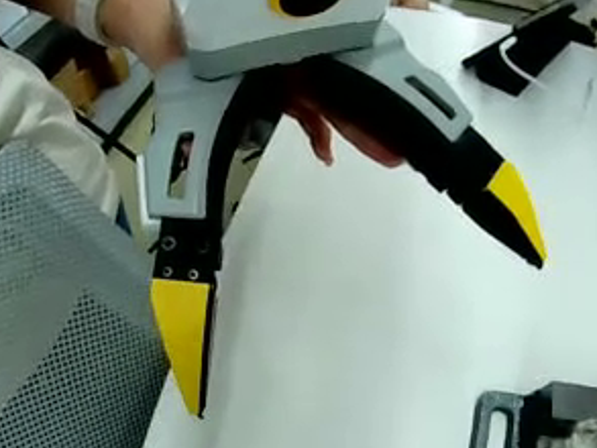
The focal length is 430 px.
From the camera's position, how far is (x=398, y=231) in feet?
0.972

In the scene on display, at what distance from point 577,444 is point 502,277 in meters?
0.131

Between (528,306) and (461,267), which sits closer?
(528,306)

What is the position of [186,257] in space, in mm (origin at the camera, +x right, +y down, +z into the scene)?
(-39, 11, 148)

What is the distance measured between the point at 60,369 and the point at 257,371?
0.122 metres

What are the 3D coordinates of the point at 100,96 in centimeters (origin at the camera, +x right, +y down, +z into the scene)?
(-87.6, -60.3, 174.7)

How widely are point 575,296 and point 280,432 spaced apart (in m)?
0.214

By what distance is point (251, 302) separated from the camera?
274 millimetres

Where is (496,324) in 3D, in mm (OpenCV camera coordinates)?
(123, 59, 243)

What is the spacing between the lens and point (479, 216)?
179 millimetres

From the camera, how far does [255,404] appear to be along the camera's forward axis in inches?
9.04

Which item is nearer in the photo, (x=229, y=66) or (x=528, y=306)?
(x=229, y=66)

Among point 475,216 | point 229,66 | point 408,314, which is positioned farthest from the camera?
point 408,314

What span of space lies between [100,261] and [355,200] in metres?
0.182

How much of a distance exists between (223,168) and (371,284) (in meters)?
0.142

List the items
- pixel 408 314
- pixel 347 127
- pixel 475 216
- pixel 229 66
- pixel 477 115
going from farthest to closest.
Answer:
1. pixel 477 115
2. pixel 408 314
3. pixel 347 127
4. pixel 475 216
5. pixel 229 66

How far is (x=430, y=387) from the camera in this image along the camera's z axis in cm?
22.3

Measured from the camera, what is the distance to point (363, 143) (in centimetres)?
20.7

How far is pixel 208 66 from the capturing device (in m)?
0.149

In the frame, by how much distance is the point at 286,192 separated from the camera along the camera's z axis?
1.089 feet

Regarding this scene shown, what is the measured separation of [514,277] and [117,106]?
1766 mm

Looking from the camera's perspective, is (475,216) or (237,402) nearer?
(475,216)

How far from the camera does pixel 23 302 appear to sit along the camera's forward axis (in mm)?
206
